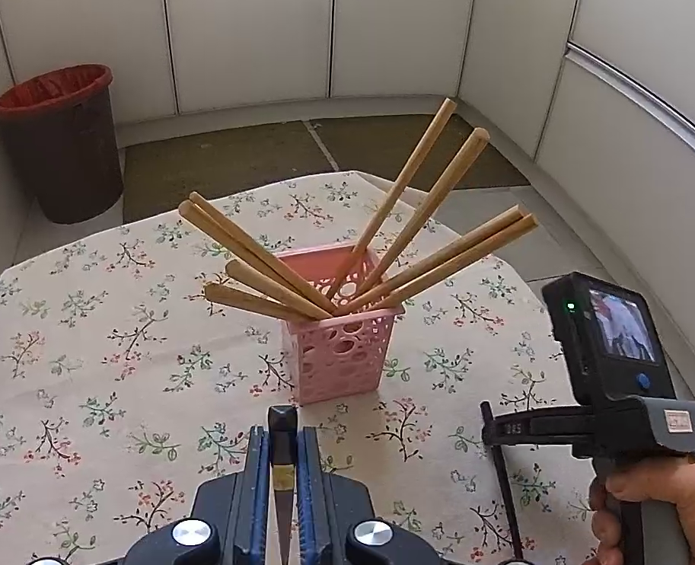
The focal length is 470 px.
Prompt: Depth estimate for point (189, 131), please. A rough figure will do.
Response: 116 cm

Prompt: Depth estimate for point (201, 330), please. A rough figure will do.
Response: 41 cm

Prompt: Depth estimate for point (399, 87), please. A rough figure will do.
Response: 126 cm

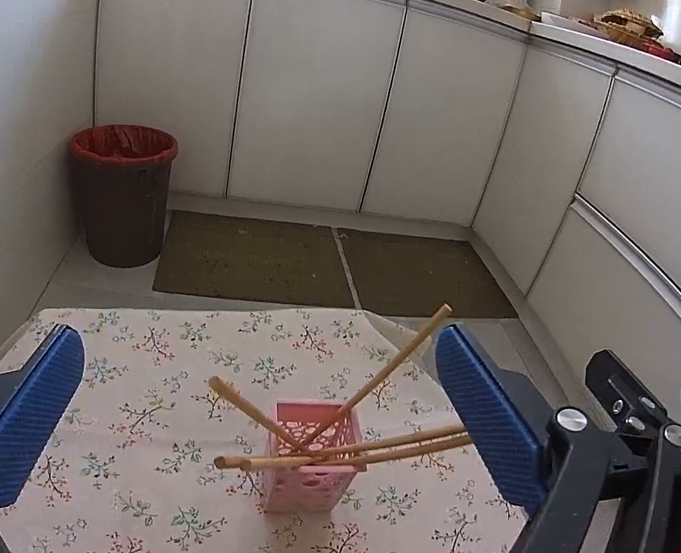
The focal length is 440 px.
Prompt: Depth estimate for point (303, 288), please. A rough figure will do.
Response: 110 cm

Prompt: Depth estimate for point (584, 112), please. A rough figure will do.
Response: 89 cm

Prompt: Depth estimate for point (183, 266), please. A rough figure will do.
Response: 105 cm

